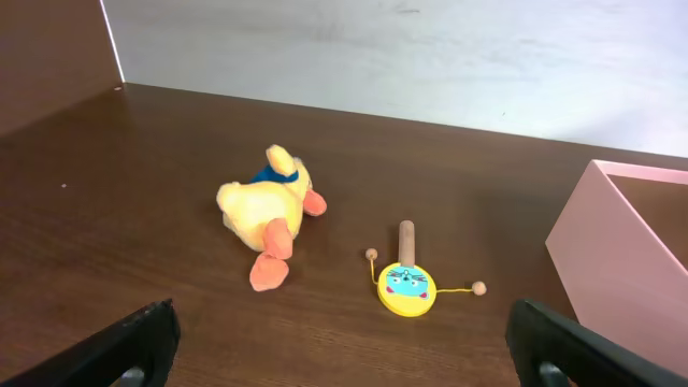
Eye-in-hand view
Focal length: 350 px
[INFO] range to the spot at pixel x=384, y=120: 598 millimeters.
[INFO] range to the spot at pixel x=633, y=282: 239 millimeters.
[INFO] range to the spot at pixel x=313, y=38: 557 millimeters.
